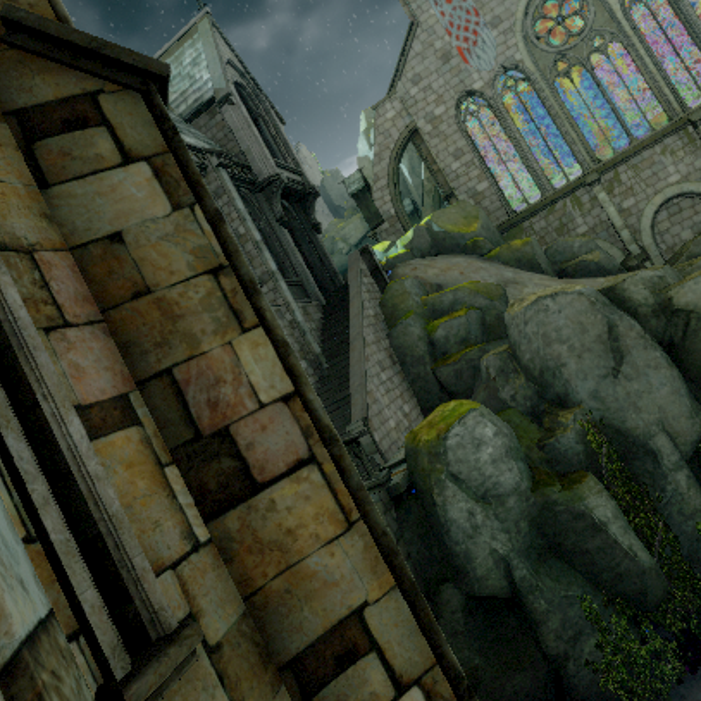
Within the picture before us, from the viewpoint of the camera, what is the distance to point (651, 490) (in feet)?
43.9

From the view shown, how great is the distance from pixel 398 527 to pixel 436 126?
2315 centimetres

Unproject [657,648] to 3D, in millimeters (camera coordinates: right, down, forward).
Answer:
(6466, 6272, 12011)

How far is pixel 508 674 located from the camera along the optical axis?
1193 centimetres

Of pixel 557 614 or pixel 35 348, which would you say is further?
pixel 557 614

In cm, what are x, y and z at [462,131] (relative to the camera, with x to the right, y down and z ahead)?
(587, -1155, 2870)

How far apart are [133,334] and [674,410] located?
1385 centimetres

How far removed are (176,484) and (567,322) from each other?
12.8 meters

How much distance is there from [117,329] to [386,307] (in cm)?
1884

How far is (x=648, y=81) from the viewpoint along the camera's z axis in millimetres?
25799

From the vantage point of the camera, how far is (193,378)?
332 centimetres

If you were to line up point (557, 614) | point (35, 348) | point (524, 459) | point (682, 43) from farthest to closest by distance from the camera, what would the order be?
point (682, 43), point (524, 459), point (557, 614), point (35, 348)

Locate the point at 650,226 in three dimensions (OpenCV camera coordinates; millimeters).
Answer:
(14181, -5921, 26182)

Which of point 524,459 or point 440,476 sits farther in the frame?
point 524,459

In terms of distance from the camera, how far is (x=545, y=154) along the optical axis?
64474 millimetres

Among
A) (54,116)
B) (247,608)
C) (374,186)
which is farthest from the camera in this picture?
(374,186)

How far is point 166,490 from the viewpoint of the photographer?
9.93 ft

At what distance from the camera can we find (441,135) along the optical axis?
29.1 m

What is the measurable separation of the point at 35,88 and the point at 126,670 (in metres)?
3.34

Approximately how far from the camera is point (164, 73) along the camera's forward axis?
3.61 meters

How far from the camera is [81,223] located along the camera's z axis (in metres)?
3.30

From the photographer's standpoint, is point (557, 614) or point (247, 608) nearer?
point (247, 608)

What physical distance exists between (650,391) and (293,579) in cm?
1283
